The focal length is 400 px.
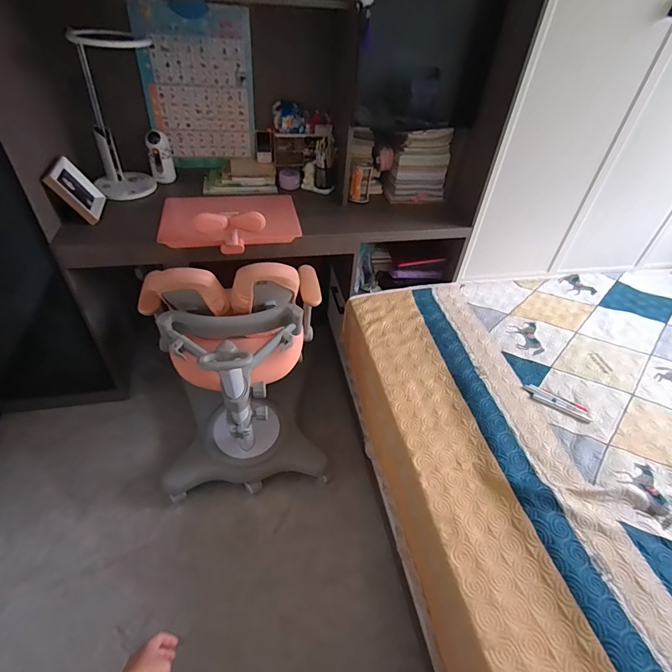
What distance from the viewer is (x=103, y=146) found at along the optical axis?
1.41 metres

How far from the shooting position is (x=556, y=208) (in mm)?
1478

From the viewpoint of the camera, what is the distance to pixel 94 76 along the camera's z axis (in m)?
1.28

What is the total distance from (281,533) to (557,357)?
1099 millimetres

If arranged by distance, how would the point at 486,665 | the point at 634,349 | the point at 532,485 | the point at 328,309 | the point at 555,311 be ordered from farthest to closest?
the point at 328,309, the point at 555,311, the point at 634,349, the point at 532,485, the point at 486,665

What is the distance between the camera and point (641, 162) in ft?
5.03

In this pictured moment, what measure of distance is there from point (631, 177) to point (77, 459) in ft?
7.72

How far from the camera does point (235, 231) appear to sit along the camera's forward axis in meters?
1.24

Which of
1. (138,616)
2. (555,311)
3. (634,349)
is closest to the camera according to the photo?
(138,616)

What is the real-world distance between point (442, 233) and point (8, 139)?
1392 mm

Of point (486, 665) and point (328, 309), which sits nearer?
point (486, 665)

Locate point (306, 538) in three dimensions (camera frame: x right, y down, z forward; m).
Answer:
(-0.100, 0.683, 1.347)

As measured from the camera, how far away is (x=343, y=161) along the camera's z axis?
1.48 meters

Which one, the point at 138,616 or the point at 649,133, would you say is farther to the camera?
the point at 649,133

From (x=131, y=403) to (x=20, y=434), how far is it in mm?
390

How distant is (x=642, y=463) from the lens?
1086mm

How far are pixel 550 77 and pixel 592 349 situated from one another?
2.852 ft

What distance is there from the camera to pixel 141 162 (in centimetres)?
151.8

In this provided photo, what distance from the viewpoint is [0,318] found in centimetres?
143.9

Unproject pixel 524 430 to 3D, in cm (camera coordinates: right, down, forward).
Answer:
(53.8, 27.0, 114.2)

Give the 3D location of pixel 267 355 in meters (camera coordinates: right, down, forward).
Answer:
(-0.201, 0.057, 1.165)

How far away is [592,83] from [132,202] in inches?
60.04

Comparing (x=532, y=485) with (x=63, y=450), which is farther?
(x=63, y=450)
